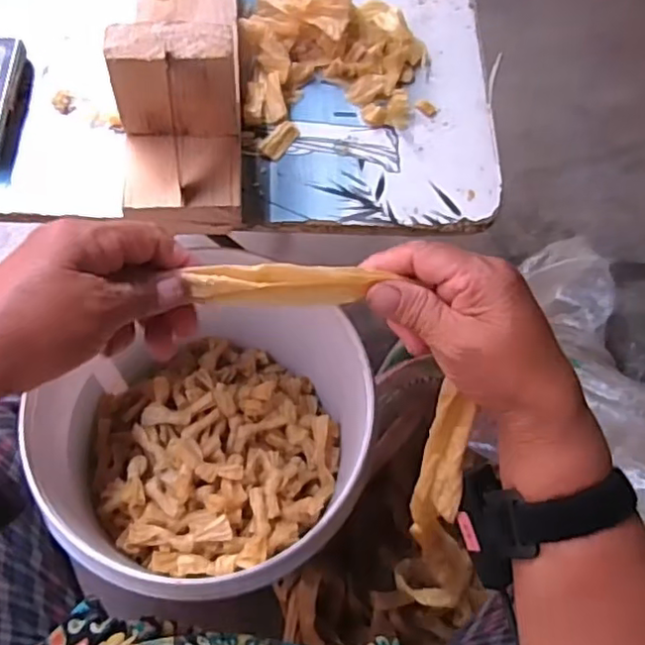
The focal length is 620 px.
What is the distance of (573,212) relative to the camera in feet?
3.608

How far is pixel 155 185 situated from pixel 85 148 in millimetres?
101

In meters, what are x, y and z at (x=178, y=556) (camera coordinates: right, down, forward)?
(-0.136, 0.222, 0.586)

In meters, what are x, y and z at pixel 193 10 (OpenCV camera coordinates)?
(-0.106, -0.258, 0.508)

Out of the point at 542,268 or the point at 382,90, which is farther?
the point at 542,268

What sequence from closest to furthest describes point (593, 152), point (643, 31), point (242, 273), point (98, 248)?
point (98, 248)
point (242, 273)
point (593, 152)
point (643, 31)

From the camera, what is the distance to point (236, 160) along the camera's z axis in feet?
1.478

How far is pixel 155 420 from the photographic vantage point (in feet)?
2.157

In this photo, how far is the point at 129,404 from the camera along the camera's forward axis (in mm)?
729

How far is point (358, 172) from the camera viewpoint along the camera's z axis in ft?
1.621

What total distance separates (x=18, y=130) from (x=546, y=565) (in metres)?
0.486

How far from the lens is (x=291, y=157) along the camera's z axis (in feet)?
1.622

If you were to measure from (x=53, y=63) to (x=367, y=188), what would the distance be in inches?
11.53

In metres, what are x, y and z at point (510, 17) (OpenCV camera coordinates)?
(0.472, -0.766, 1.559)

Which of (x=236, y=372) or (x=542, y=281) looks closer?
(x=236, y=372)

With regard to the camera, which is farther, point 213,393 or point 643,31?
point 643,31

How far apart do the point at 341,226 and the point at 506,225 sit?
79.4 cm

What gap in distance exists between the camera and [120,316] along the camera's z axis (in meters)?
0.288

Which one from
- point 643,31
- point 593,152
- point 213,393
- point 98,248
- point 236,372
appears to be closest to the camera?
point 98,248

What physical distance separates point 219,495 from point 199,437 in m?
0.078

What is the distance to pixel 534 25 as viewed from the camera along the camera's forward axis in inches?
60.11

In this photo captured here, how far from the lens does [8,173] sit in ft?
1.579

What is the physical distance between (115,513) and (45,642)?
18.9cm
